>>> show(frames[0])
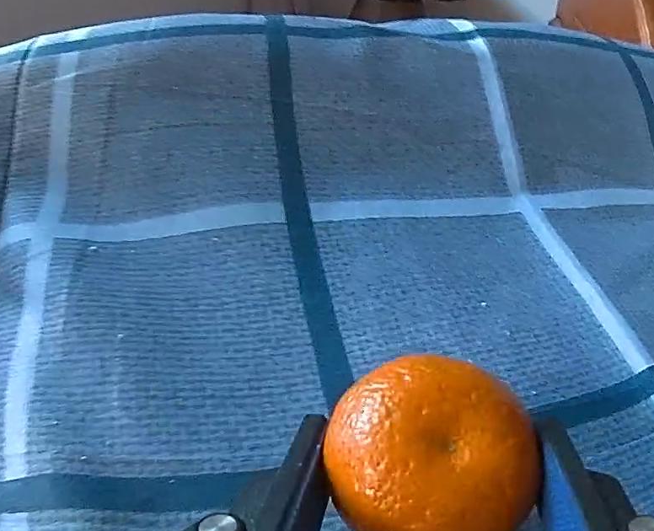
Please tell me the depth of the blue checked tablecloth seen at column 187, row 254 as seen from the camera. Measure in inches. 7.5 inches
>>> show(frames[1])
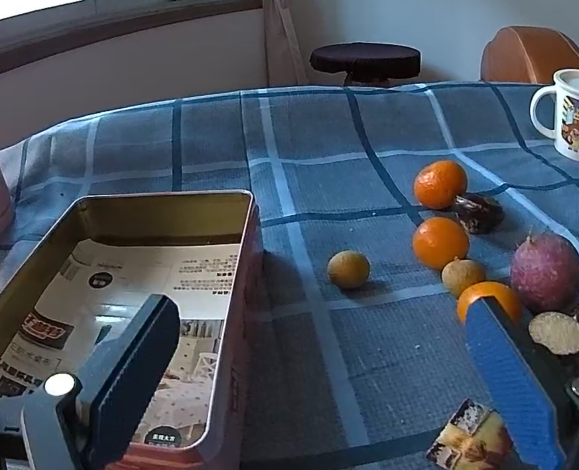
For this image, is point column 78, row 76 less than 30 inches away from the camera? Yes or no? no
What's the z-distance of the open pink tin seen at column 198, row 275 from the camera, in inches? 11.3 inches
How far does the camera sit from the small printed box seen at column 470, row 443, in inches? 5.5 inches
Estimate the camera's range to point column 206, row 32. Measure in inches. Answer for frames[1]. 71.5 inches
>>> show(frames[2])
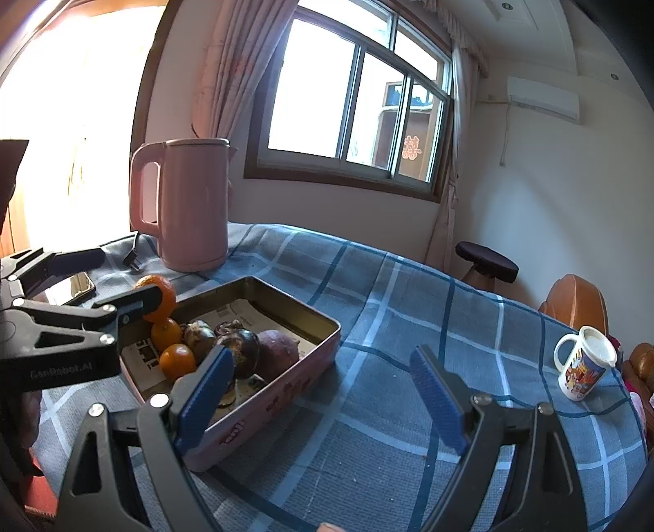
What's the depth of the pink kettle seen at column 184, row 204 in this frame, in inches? 14.0 inches
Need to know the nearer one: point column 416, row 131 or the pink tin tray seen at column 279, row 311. the pink tin tray seen at column 279, row 311
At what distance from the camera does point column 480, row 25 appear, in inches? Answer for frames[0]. 10.1 inches
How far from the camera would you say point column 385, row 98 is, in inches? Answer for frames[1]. 18.6 inches
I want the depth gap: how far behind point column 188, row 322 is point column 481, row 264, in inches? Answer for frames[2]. 56.8 inches
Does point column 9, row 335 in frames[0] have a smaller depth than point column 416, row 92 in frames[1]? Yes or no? yes
